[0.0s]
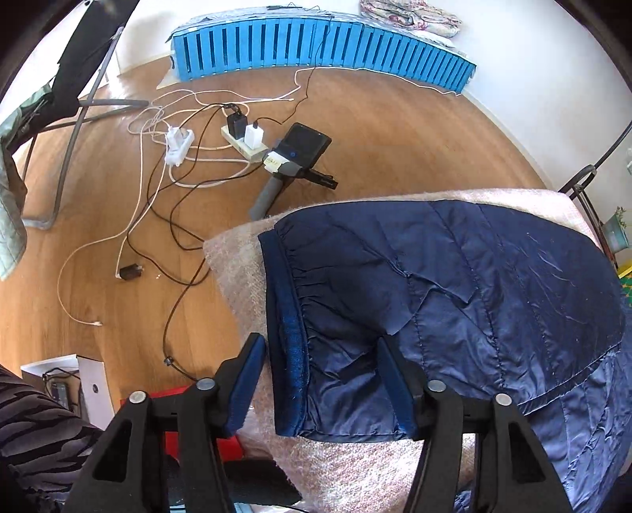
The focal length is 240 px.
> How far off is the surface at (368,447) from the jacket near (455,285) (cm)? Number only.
10.6
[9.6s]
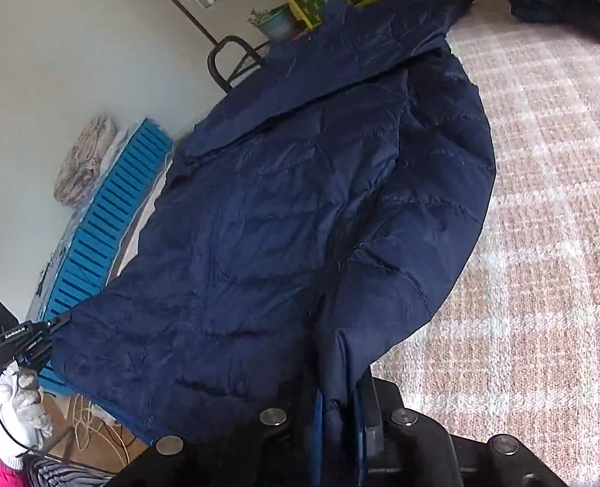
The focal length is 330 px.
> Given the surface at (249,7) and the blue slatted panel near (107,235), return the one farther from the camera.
blue slatted panel near (107,235)
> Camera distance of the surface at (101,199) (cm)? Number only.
176.5
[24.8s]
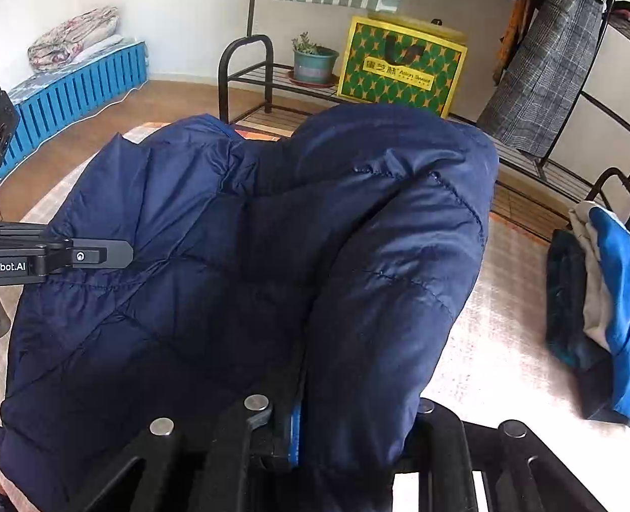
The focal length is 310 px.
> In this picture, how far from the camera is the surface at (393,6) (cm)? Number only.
65.0
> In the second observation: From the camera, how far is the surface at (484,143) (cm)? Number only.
19.1
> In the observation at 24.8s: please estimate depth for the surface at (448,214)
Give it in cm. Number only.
10.7
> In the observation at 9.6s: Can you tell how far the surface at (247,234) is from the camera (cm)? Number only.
30.4
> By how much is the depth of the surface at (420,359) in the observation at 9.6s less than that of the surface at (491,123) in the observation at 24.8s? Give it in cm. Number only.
45.9
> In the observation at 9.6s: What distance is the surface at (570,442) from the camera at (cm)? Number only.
9.6
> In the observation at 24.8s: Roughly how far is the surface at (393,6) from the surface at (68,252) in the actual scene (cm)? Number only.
94.0
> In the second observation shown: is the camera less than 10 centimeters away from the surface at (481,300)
No
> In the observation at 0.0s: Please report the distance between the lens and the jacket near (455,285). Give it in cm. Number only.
13.4
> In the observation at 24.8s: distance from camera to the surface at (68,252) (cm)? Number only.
14.0
